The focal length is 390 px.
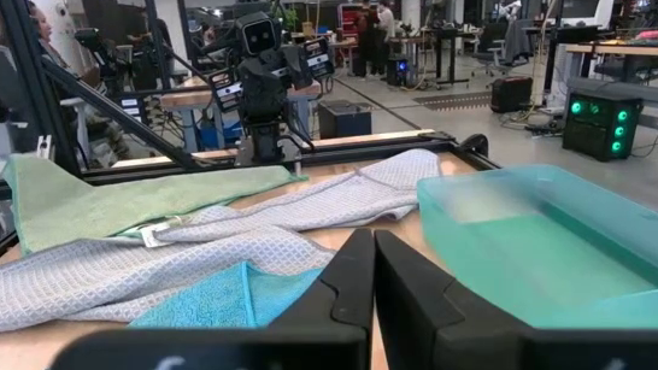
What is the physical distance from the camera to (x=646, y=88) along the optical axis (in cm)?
294.8

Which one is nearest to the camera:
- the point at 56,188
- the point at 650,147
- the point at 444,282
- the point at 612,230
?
the point at 444,282

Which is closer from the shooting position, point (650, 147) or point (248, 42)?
point (248, 42)

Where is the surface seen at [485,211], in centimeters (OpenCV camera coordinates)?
(20.6, 3.5, 51.1)

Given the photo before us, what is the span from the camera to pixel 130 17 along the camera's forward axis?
14.078 feet

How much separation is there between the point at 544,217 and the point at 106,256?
552 mm

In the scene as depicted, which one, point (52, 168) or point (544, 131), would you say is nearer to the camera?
point (52, 168)

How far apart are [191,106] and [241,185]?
138.9cm

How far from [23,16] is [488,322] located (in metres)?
0.810

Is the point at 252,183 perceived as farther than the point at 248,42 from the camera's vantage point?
Yes

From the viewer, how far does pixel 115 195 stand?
656 mm

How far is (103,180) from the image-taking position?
727mm

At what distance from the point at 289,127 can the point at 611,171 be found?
9.877 feet

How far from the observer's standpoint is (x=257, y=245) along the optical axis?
43.4 centimetres

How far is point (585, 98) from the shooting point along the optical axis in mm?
3180

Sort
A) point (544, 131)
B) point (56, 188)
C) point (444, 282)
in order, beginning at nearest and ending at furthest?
1. point (444, 282)
2. point (56, 188)
3. point (544, 131)

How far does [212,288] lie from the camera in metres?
0.381

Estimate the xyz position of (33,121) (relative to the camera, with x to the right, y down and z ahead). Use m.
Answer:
(-0.501, -0.108, 0.669)

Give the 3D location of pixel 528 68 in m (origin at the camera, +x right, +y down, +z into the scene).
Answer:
(2.620, -1.536, 5.066)

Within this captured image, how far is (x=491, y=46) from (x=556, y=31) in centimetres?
184.8

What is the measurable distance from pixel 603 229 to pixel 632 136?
337.1 centimetres

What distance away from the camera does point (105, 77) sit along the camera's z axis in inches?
76.11

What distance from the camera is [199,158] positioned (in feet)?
2.618
